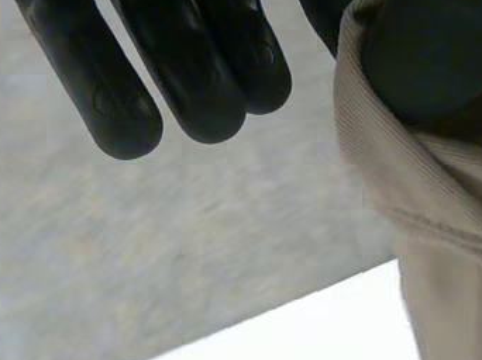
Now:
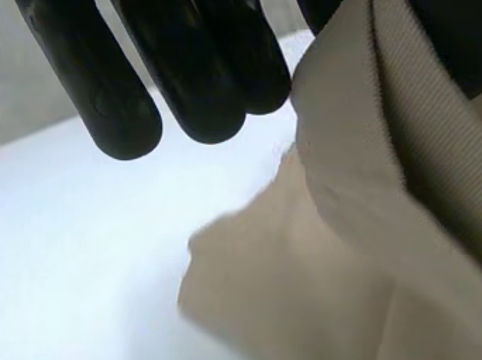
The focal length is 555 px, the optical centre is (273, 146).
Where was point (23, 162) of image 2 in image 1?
out of view
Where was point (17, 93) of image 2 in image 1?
[62, 345]
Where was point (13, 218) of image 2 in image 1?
out of view
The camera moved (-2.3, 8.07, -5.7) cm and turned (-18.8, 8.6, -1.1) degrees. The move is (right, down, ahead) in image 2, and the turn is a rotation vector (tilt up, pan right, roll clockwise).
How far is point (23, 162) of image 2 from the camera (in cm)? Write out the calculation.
Match in image 1: out of view, so can't triangulate
Estimated depth ≈ 62.4 cm
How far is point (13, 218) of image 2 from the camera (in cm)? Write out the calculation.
Match in image 1: out of view, so can't triangulate
Estimated depth ≈ 52.0 cm
